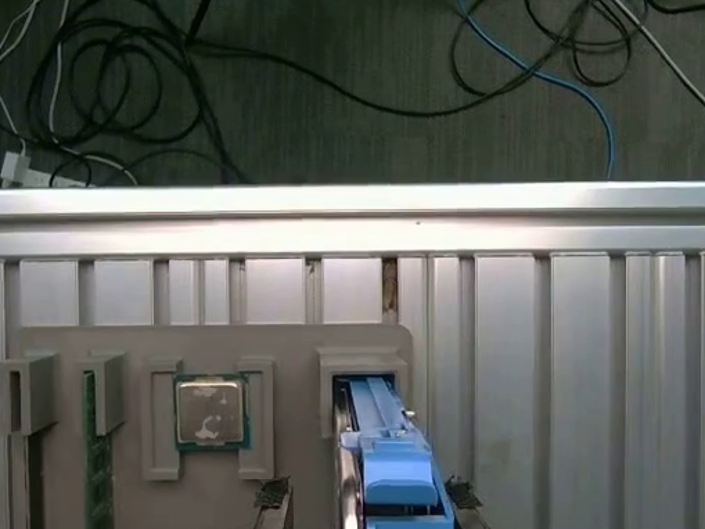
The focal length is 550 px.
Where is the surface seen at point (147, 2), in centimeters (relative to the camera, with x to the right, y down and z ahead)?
(-41.5, -53.1, 110.3)

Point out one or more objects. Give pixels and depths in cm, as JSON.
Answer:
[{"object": "grey holder", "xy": [111, 395], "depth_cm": 25.5}, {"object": "chip", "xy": [209, 413], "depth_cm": 26.1}]

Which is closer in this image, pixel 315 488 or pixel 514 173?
pixel 315 488

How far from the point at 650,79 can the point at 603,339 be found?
1.06m

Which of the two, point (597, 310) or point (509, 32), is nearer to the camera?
point (597, 310)

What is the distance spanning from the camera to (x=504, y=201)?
0.29 metres

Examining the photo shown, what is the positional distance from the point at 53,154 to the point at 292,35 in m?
0.54

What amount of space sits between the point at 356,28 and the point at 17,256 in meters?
0.98

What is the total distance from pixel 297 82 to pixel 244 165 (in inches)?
7.78

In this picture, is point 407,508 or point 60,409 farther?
point 60,409

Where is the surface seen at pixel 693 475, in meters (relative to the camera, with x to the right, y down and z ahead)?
(0.180, 0.112, 0.293)

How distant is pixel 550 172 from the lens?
113.2 cm

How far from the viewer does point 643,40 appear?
3.765ft

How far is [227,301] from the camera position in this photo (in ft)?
0.93

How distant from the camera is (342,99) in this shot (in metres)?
1.11

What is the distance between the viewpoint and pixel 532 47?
44.81 inches

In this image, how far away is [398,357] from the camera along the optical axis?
262 millimetres

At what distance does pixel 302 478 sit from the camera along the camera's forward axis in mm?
274
